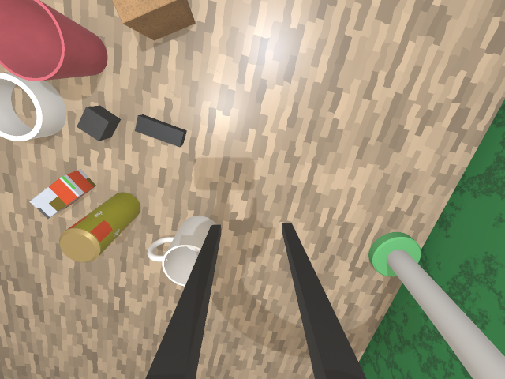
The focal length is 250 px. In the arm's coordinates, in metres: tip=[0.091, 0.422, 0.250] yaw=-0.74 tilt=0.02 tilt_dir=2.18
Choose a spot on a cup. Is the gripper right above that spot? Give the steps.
Cup: at (42, 43)
Going straight down, the gripper lands at: (253, 146)
Gap right in the picture ≈ -0.269 m
Gap up in the picture ≈ 0.148 m
Picture right, in the arm's axes = (cos(yaw), sin(yaw)) = (cos(-0.74), sin(-0.74)) = (0.738, -0.674)
Picture up, in the arm's axes = (-sin(yaw), cos(yaw)) = (0.674, 0.738)
Move = gap right * picture right + gap up * picture up = -0.269 * (0.738, -0.674) + 0.148 * (0.674, 0.738) = (-0.099, 0.291) m
Goal = tip + move = (0.091, 0.422) + (-0.099, 0.291) = (-0.008, 0.713) m
Distance to move = sqrt((-0.099)^2 + 0.291^2) = 0.307 m
Lined up (within 0.02 m)? 0.307 >= 0.02, so no
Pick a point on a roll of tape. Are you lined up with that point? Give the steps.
Roll of tape: at (44, 106)
Going straight down, the gripper lands at: (253, 146)
Gap right in the picture ≈ -0.293 m
Gap up in the picture ≈ 0.071 m
Picture right, in the arm's axes = (cos(yaw), sin(yaw)) = (cos(-0.74), sin(-0.74)) = (0.738, -0.674)
Picture up, in the arm's axes = (-sin(yaw), cos(yaw)) = (0.674, 0.738)
Move = gap right * picture right + gap up * picture up = -0.293 * (0.738, -0.674) + 0.071 * (0.674, 0.738) = (-0.168, 0.250) m
Goal = tip + move = (0.091, 0.422) + (-0.168, 0.250) = (-0.077, 0.672) m
Distance to move = sqrt((-0.168)^2 + 0.250^2) = 0.301 m
Lined up (within 0.02 m)? 0.301 >= 0.02, so no
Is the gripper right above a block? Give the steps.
Block: at (160, 130)
Going straight down, the gripper lands at: (253, 146)
Gap right in the picture ≈ -0.142 m
Gap up in the picture ≈ 0.032 m
Picture right, in the arm's axes = (cos(yaw), sin(yaw)) = (cos(-0.74), sin(-0.74)) = (0.738, -0.674)
Picture up, in the arm's axes = (-sin(yaw), cos(yaw)) = (0.674, 0.738)
Move = gap right * picture right + gap up * picture up = -0.142 * (0.738, -0.674) + 0.032 * (0.674, 0.738) = (-0.083, 0.119) m
Goal = tip + move = (0.091, 0.422) + (-0.083, 0.119) = (0.008, 0.541) m
Distance to move = sqrt((-0.083)^2 + 0.119^2) = 0.145 m
Lined up (within 0.02 m)? 0.145 >= 0.02, so no
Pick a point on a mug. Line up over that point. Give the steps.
Mug: at (182, 256)
Going straight down, the gripper lands at: (253, 146)
Gap right in the picture ≈ -0.130 m
Gap up in the picture ≈ -0.189 m
Picture right, in the arm's axes = (cos(yaw), sin(yaw)) = (cos(-0.74), sin(-0.74)) = (0.738, -0.674)
Picture up, in the arm's axes = (-sin(yaw), cos(yaw)) = (0.674, 0.738)
Move = gap right * picture right + gap up * picture up = -0.130 * (0.738, -0.674) + (-0.189) * (0.674, 0.738) = (-0.223, -0.052) m
Goal = tip + move = (0.091, 0.422) + (-0.223, -0.052) = (-0.132, 0.370) m
Distance to move = sqrt((-0.223)^2 + (-0.052)^2) = 0.229 m
Lined up before the move (within 0.02 m)? 0.229 >= 0.02, so no
